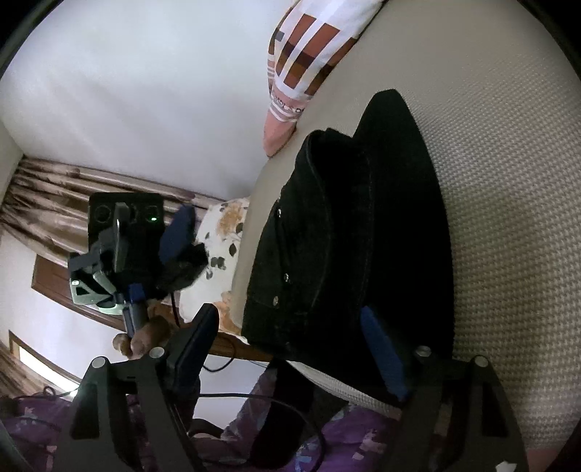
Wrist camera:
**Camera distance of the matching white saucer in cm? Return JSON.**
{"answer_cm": null}

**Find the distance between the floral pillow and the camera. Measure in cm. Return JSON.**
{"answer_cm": 96.1}

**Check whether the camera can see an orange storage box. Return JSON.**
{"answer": false}

